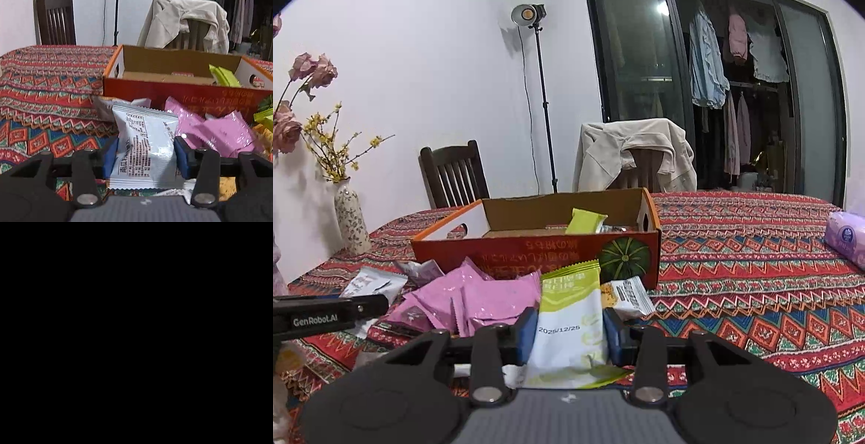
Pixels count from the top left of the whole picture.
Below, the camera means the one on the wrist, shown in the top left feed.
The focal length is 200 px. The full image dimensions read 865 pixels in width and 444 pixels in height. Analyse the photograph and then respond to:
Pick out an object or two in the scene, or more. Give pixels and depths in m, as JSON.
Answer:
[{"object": "beige jacket", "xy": [184, 18], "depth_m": 1.135}, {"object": "open orange cardboard box", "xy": [191, 92], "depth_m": 0.288}, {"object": "green packet", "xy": [224, 75], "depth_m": 0.365}, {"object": "white snack packet", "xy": [144, 141], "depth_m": 0.143}]

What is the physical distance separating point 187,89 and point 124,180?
0.629ft

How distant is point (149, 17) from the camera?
1.176 meters

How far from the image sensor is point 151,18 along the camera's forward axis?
1.171 metres

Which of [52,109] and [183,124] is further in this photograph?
[52,109]

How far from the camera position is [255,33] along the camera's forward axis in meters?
3.242

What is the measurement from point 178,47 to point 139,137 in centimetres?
120.5

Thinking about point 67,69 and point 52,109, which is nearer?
point 52,109

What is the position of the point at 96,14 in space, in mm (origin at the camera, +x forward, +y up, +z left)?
(1549, 814, 349)

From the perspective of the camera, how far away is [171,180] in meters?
0.130

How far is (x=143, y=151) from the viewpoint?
0.135 meters

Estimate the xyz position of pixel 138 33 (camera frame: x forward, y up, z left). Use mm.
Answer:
(1853, 754, -11)

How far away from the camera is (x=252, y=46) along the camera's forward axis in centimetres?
332.8

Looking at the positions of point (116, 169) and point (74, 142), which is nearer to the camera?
point (116, 169)

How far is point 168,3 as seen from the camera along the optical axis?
110.0 centimetres

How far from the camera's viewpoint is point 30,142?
0.831 ft

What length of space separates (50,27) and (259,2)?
3607mm

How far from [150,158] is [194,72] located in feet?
1.358
